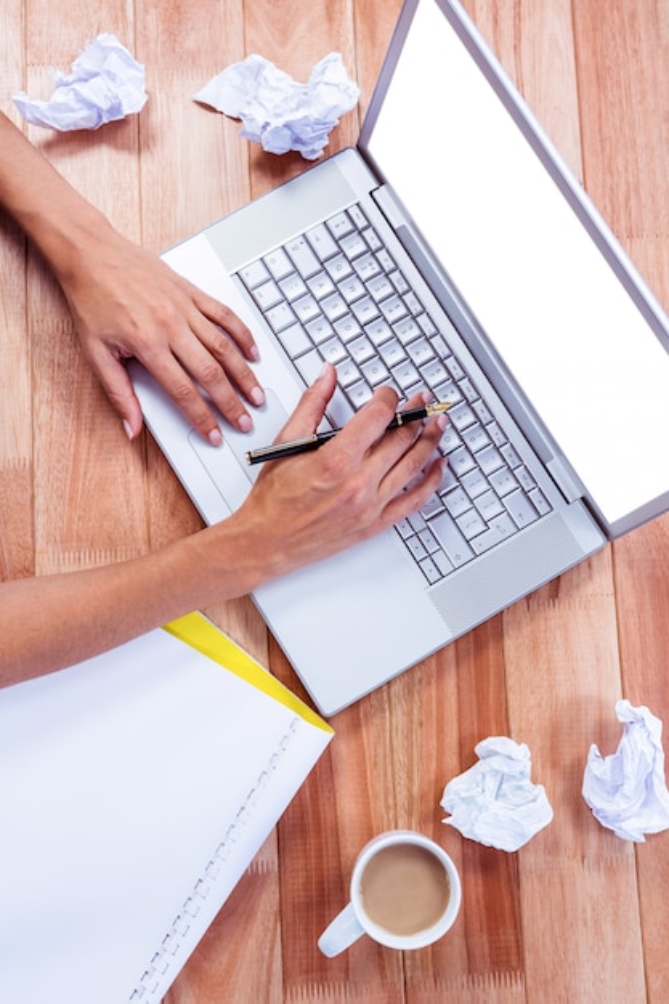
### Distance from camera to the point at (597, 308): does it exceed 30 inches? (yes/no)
Yes

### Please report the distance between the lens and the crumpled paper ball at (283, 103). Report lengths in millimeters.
1108 millimeters

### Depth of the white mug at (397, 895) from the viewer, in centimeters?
106.7 centimeters

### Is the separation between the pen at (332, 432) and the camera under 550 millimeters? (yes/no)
No

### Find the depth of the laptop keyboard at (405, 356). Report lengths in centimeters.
108.1 centimeters

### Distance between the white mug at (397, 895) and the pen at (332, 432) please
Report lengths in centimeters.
33.9 centimeters

